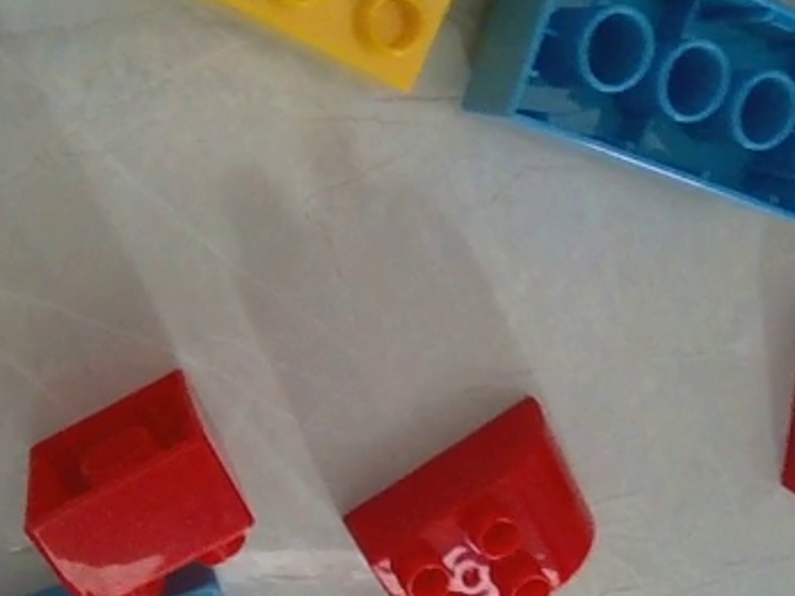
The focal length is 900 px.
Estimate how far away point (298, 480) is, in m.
0.181
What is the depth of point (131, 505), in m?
0.140
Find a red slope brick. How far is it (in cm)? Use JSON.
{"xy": [471, 528], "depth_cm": 17.1}
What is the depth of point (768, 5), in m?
0.145
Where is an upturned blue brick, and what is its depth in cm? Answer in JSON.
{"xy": [670, 60], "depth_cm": 14.5}
